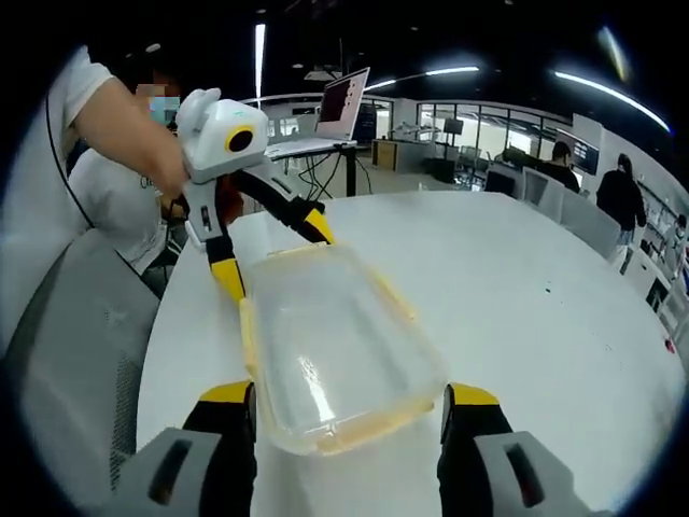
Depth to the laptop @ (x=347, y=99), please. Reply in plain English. 53.4 centimeters, roughly.
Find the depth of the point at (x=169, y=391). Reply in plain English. It's roughly 15.4 centimeters from the lens.
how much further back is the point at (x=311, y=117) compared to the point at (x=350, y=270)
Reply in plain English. Approximately 465.8 centimeters.
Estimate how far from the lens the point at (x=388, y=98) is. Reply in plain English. Maybe 494.9 centimeters.
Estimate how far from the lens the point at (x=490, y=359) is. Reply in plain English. About 19.3 centimeters from the camera.
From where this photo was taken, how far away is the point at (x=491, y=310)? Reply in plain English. That's 25.1 centimeters.
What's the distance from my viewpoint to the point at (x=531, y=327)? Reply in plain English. Maybe 22.0 centimeters.
